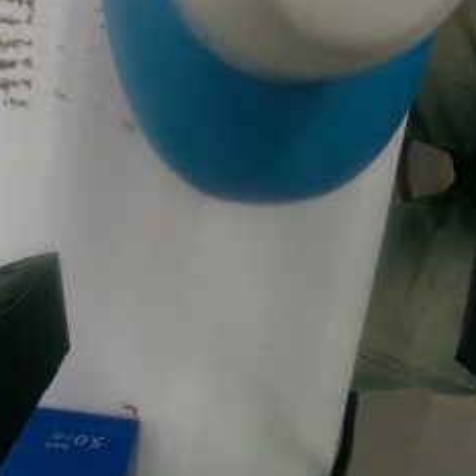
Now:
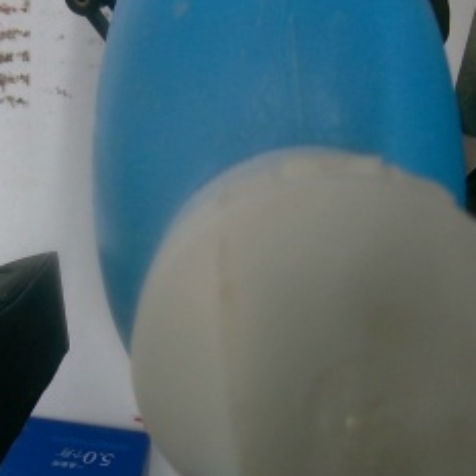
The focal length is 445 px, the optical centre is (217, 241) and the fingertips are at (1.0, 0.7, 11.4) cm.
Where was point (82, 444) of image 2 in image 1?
[74, 428]
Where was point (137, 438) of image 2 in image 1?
[127, 424]
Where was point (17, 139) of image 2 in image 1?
[17, 138]
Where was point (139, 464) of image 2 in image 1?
[129, 447]
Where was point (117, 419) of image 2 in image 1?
[108, 408]
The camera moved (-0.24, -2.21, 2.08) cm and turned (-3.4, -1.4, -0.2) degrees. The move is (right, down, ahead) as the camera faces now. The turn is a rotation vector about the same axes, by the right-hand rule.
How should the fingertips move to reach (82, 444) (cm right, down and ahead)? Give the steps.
Same point in image 1: (74, 428)
Lens distortion: small
Without the rotation = (74, 428) rotated by (3.4, 1.4, 0.2) degrees = (88, 396)
Parallax in y = 396 - 444 = -48 px
Pixels from centre = 396 - 241 = 155 px
Depth = (focal length * move down - pixels from centre * move ahead) / parallax = (445 * (-2.21) - 155 * 2.08) / (-48) = (-983.45 - 322.4) / (-48) = -1305.85 / (-48) = 27.2 cm
Right of the camera = (x - centre x) * depth / focal length = (82 - 217) * 27.2 / 445 = -8.3 cm
Down from the camera = (y - centre y) * depth / focal length = (444 - 241) * 27.2 / 445 = 12.4 cm
Offset = (right, down, depth) - fingertips = (-8.3, 12.4, 27.2) - (1.0, 0.7, 11.4) = (-9.3, 11.7, 15.8) cm
Would the fingertips close on that exact spot? no
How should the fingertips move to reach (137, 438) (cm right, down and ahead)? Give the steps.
Same point in image 1: (127, 424)
Lens distortion: small
Without the rotation = (127, 424) rotated by (3.4, 1.4, 0.2) degrees = (140, 393)
Parallax in y = 393 - 438 = -45 px
Pixels from centre = 393 - 241 = 152 px
Depth = (focal length * move down - pixels from centre * move ahead) / parallax = (445 * (-2.21) - 152 * 2.08) / (-45) = (-983.45 - 316.16) / (-45) = -1299.61 / (-45) = 28.9 cm
Right of the camera = (x - centre x) * depth / focal length = (137 - 217) * 28.9 / 445 = -5.2 cm
Down from the camera = (y - centre y) * depth / focal length = (438 - 241) * 28.9 / 445 = 12.8 cm
Offset = (right, down, depth) - fingertips = (-5.2, 12.8, 28.9) - (1.0, 0.7, 11.4) = (-6.2, 12.1, 17.5) cm
Would the fingertips close on that exact spot? no
